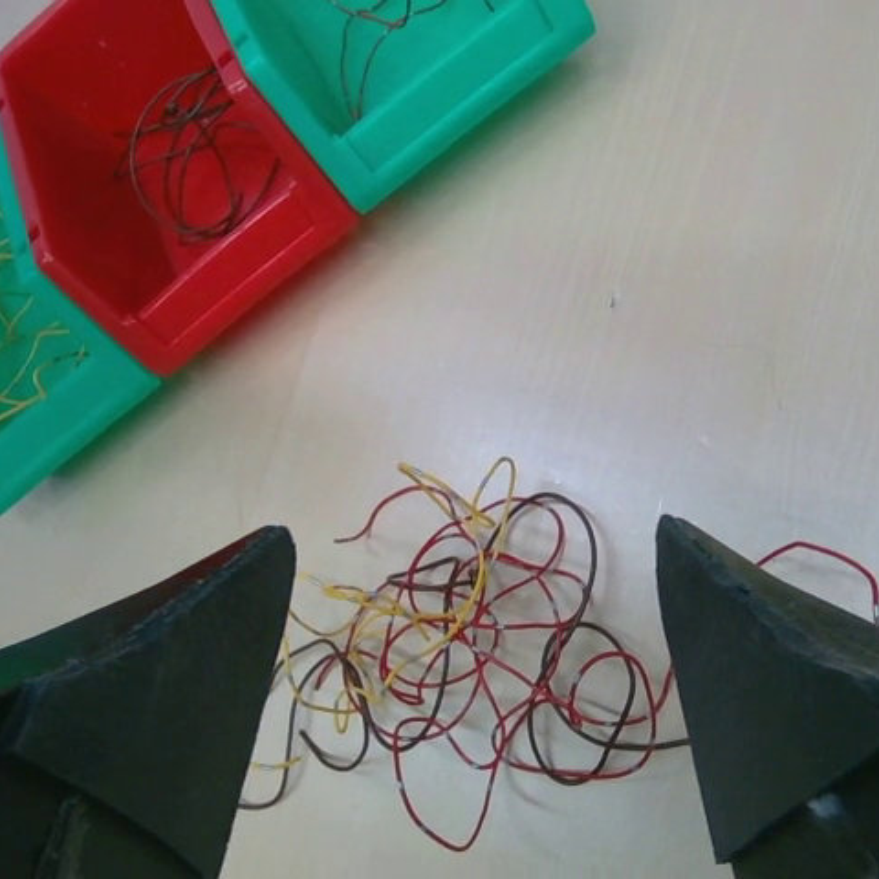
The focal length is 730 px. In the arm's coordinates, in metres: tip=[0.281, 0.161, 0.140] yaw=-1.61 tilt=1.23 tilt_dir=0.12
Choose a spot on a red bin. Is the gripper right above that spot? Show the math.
Red bin: pixel (174, 202)
Going straight down, the gripper lands at: (624, 596)
Offset right in the image ≈ -0.225 m
Offset up in the image ≈ 0.218 m
Image right, in the arm's axes = (cos(yaw), sin(yaw)) = (cos(-1.61), sin(-1.61)) = (-0.039, -0.999)
Image up, in the arm's axes = (-sin(yaw), cos(yaw)) = (0.999, -0.039)
Move = offset right × image right + offset up × image up = -0.225 × (-0.039, -0.999) + 0.218 × (0.999, -0.039) = (0.227, 0.216) m
Target = tip + move = (0.281, 0.161) + (0.227, 0.216) = (0.508, 0.377) m
Length of the move = √(0.227² + 0.216²) = 0.313 m
Lined up (within 0.02 m)? 0.313 ≥ 0.02, so no
